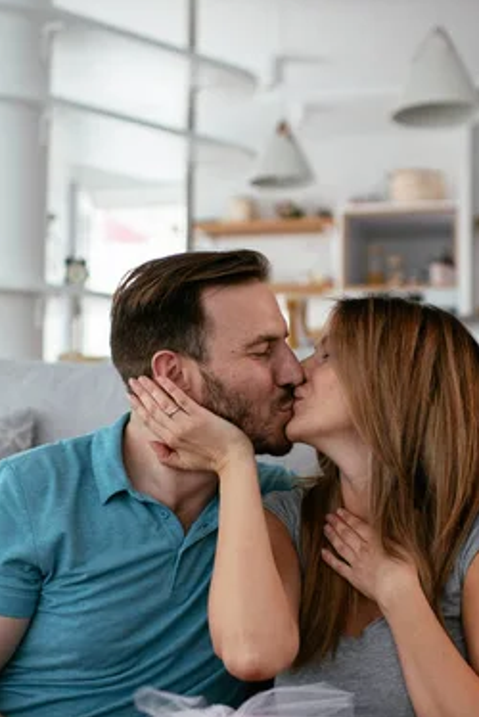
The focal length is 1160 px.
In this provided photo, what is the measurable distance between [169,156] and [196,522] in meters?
8.11

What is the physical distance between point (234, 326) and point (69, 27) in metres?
4.10

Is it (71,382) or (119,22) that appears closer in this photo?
(71,382)

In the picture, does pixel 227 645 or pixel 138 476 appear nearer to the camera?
pixel 227 645

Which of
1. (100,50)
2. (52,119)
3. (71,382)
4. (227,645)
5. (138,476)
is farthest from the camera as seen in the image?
(100,50)

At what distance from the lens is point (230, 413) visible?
1578mm

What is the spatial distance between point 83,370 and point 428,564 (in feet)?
4.83

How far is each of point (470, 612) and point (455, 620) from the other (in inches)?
2.3

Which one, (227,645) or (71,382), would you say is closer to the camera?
(227,645)

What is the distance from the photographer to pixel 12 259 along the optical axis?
5.28m

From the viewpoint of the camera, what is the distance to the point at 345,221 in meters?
7.89

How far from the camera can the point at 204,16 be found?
22.7 feet

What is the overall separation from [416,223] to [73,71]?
2515mm

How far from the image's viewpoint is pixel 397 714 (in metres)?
1.31

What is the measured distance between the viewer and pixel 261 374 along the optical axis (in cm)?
157

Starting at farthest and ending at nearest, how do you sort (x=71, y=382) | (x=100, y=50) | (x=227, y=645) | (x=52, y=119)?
(x=100, y=50), (x=52, y=119), (x=71, y=382), (x=227, y=645)

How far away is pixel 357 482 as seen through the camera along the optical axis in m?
1.48

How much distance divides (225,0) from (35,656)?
5704mm

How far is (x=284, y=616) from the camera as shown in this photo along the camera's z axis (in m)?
1.35

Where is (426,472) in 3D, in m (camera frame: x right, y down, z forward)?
(0.23, 0.14, 1.41)

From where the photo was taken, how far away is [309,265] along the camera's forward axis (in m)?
8.67

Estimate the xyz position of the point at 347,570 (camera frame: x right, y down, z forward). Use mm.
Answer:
(129, 253, 1373)

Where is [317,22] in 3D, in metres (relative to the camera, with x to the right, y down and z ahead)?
(0.46, -1.98, 7.00)
